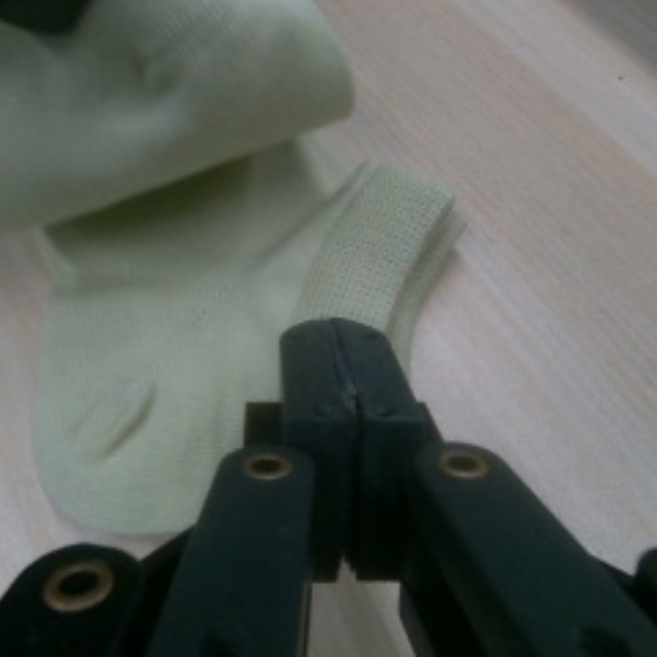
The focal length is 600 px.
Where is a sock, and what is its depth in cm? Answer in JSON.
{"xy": [275, 242], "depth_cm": 14.2}
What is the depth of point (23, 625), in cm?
4.5
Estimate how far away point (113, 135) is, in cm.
11.7
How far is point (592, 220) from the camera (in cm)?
13.7
